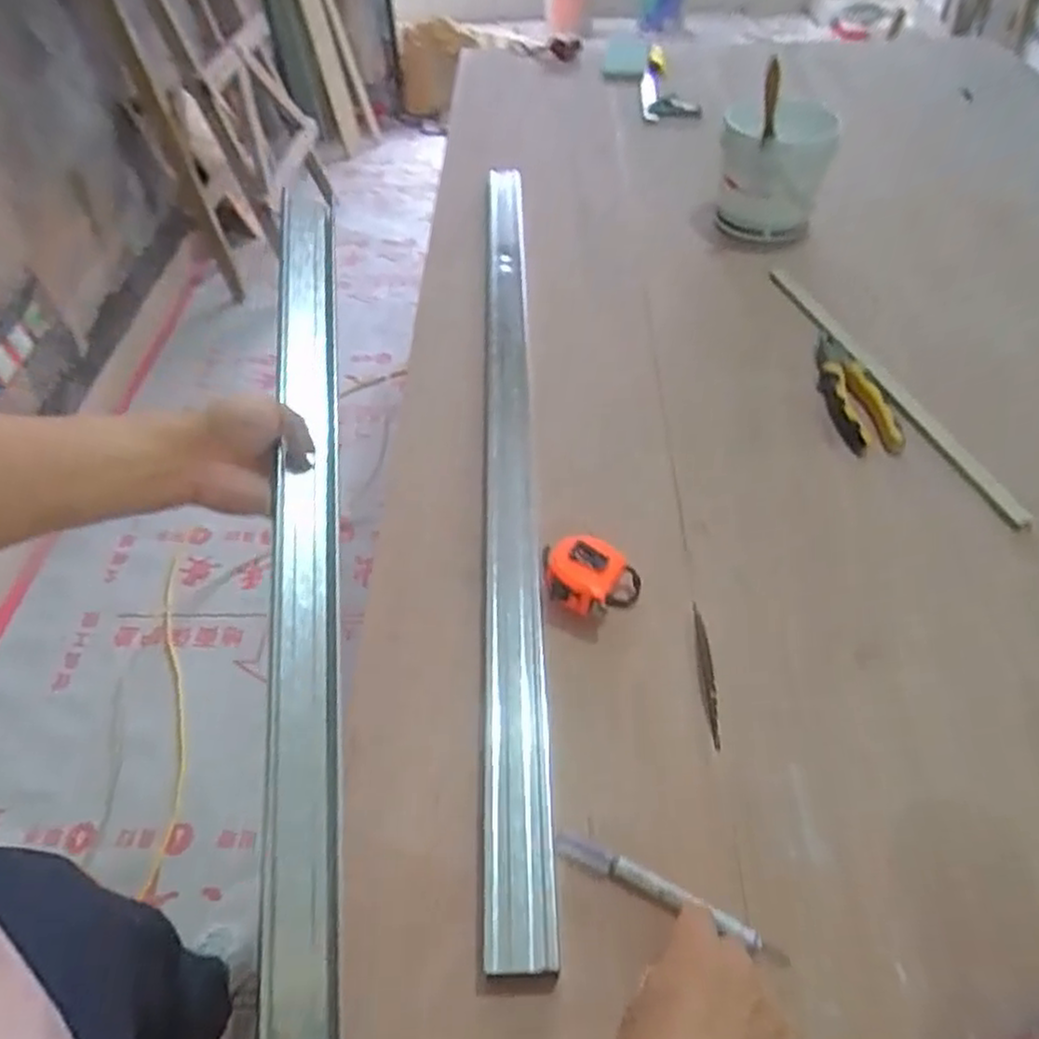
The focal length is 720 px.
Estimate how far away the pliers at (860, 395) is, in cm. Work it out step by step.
Edge pixels: (821, 334), (900, 454)
Actual size across the view ~ 16.9 cm
Size in pixels = sqrt((900 - 821)**2 + (454 - 334)**2) = 144 px
Depth = focal length * actual size / size in pixels = 720 * 16.9 / 144 = 84.5 cm
